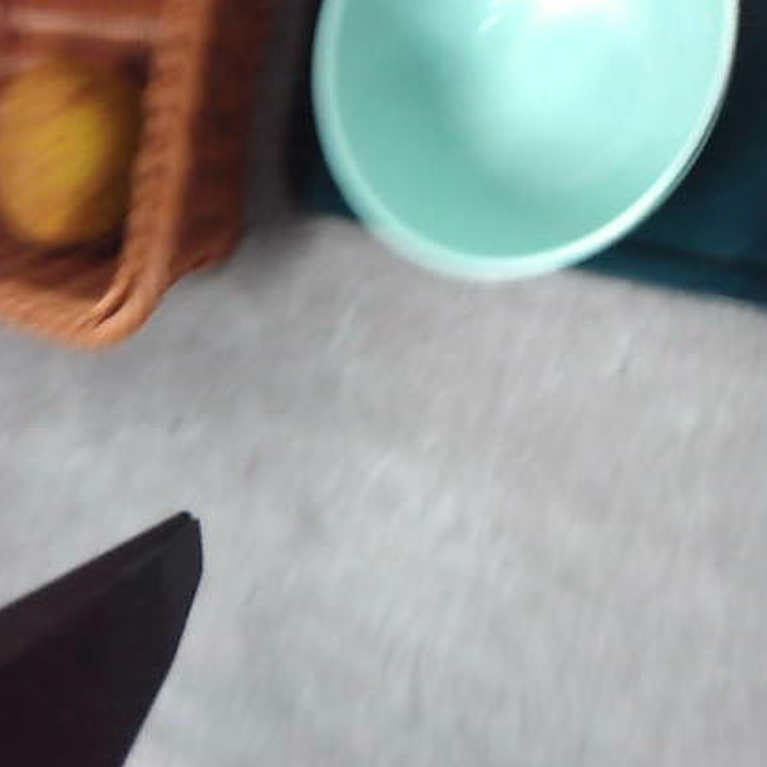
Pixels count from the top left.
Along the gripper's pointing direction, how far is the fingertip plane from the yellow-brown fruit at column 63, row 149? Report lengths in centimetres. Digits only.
20.7
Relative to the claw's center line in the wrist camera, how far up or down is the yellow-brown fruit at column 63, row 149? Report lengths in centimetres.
up 2.5
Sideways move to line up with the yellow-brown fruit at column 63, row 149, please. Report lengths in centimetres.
left 16.2
